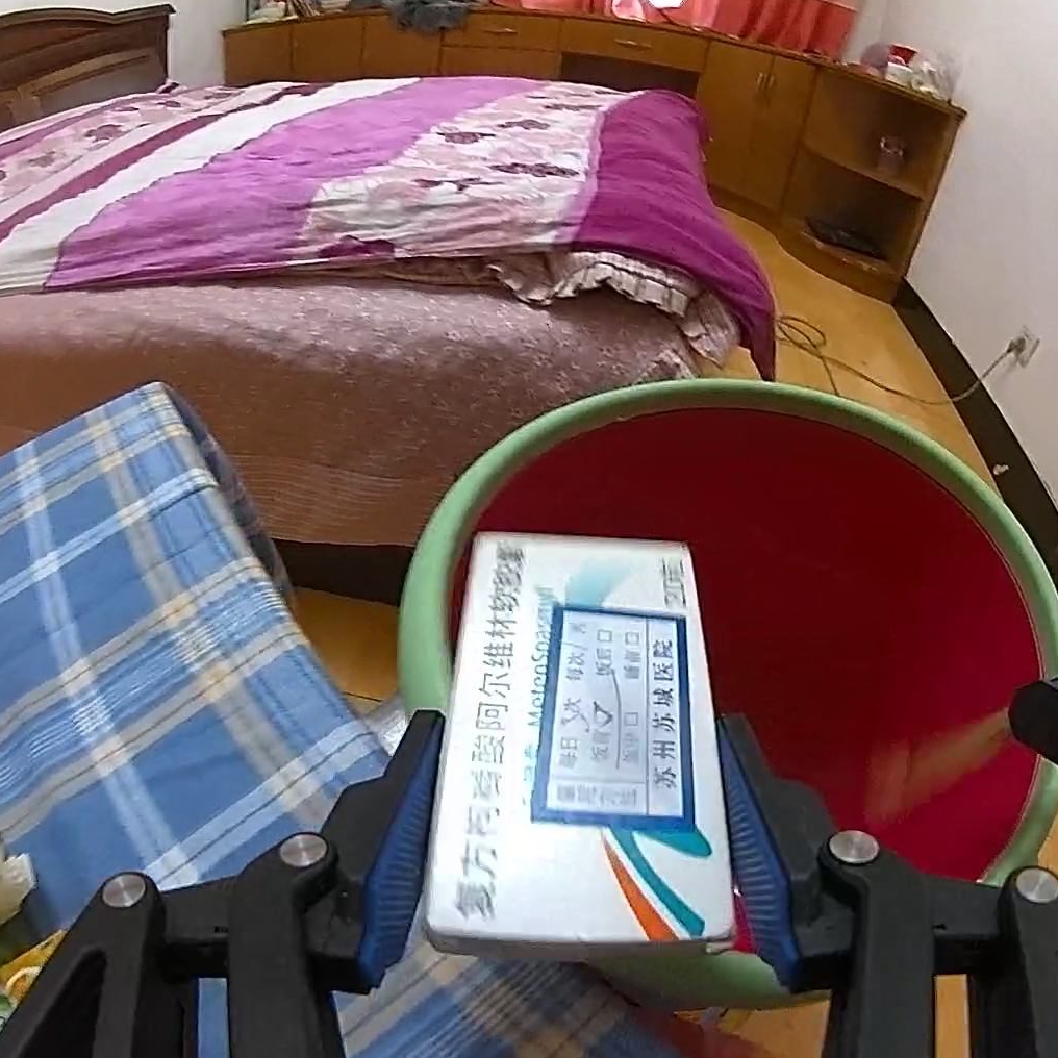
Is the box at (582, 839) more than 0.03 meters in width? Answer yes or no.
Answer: yes
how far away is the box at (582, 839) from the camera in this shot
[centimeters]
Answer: approx. 9.6 centimeters
